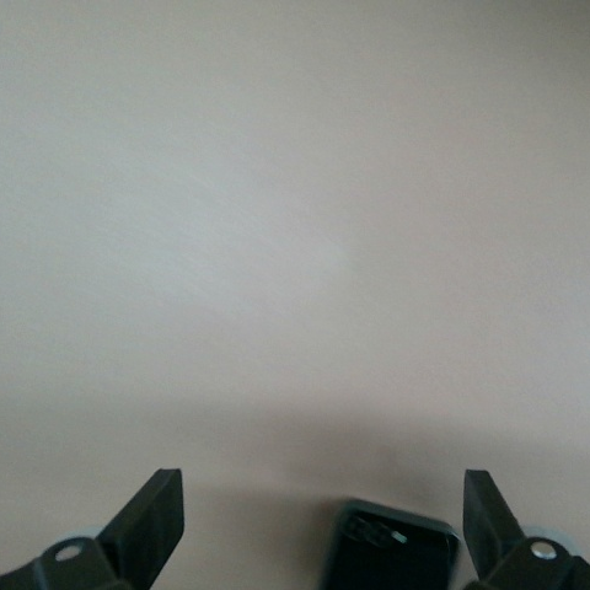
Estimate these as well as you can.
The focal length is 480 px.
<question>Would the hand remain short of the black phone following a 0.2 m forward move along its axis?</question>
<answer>no</answer>
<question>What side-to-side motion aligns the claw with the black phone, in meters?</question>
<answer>0.026 right</answer>
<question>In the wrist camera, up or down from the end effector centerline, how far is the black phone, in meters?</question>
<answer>0.079 down</answer>
